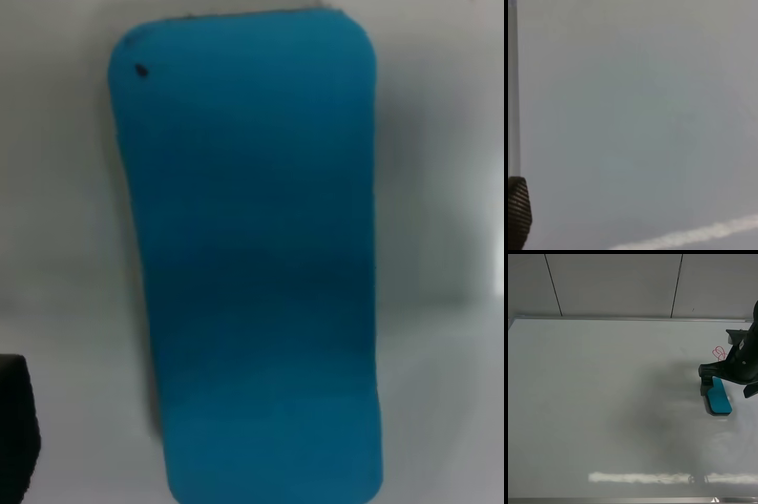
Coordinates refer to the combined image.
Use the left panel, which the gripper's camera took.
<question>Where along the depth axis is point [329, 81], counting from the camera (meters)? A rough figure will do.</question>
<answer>Approx. 0.12 metres</answer>
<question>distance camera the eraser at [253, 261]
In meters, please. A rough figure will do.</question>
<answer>Approx. 0.13 metres</answer>
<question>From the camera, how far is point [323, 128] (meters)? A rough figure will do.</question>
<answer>Approx. 0.12 metres</answer>
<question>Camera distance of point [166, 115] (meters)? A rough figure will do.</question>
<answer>Approx. 0.12 metres</answer>
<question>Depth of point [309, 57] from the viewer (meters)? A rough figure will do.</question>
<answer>Approx. 0.11 metres</answer>
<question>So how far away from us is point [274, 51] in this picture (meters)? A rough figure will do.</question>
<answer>Approx. 0.12 metres</answer>
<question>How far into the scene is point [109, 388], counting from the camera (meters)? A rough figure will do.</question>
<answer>Approx. 0.15 metres</answer>
